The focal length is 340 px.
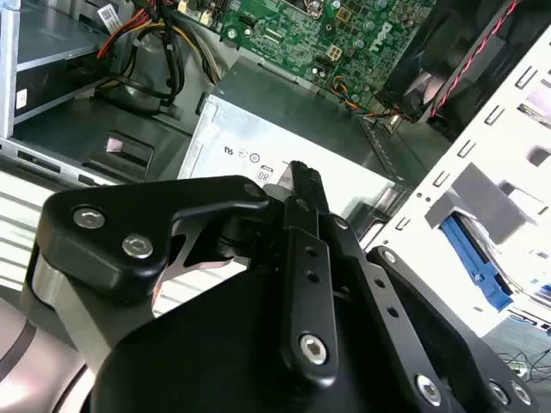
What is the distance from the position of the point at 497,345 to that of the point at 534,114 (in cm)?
189.3

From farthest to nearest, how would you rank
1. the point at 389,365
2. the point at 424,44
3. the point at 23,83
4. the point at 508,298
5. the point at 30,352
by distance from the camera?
the point at 30,352 → the point at 508,298 → the point at 424,44 → the point at 23,83 → the point at 389,365

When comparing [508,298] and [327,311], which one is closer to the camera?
[327,311]

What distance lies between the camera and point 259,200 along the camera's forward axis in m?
0.110

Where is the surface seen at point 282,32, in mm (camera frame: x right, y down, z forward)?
(7, -155, 304)

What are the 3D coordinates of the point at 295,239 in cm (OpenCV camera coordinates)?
(0.6, 1.0, 9.4)

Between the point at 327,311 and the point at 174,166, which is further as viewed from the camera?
the point at 174,166

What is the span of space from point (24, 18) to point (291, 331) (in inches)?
12.56

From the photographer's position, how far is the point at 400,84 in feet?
0.830

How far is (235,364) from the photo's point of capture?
0.206 ft

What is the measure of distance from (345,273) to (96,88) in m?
0.323

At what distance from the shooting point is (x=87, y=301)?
2.71 inches

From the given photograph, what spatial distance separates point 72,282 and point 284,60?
293mm

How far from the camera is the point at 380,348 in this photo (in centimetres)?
7.2

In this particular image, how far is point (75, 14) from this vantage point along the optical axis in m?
0.304

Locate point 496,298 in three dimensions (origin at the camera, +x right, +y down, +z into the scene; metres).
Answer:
(0.183, 0.078, 0.279)

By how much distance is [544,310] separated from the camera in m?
0.287

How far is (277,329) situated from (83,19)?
353 mm

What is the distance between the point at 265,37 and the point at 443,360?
0.970 ft

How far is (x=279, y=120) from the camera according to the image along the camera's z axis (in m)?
0.217

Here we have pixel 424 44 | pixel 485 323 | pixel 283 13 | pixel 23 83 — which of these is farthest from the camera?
pixel 485 323

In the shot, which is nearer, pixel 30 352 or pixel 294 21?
pixel 294 21

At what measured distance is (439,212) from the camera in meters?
0.380
